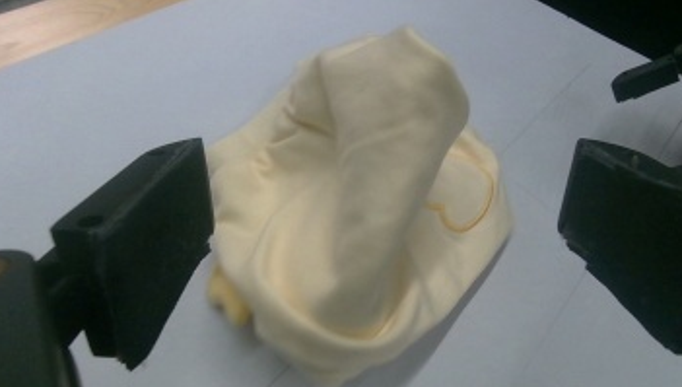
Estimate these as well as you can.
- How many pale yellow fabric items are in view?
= Just one
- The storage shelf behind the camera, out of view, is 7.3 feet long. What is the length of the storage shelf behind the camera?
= 7.3 feet
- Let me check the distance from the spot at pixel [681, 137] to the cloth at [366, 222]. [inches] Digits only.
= 13.4
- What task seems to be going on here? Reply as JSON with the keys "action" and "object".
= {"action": "picking up or handling", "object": "pale yellow fabric item"}
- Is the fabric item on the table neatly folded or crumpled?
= It is crumpled in a loose heap.
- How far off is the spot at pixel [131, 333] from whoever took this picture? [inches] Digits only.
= 2.8
